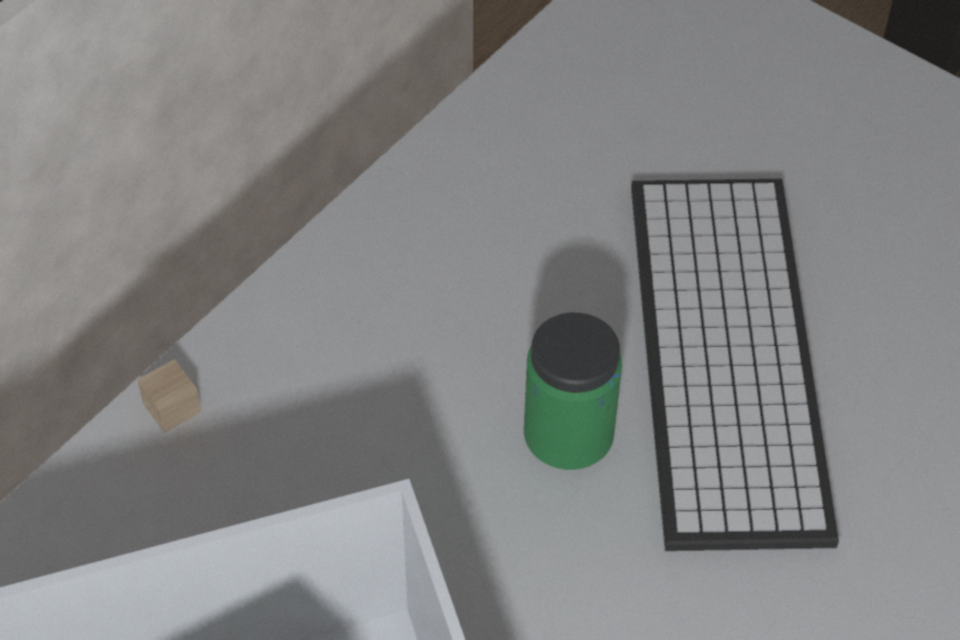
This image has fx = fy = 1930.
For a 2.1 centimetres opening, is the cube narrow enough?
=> no
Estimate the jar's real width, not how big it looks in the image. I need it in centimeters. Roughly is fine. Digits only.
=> 7
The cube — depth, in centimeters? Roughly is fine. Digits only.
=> 149
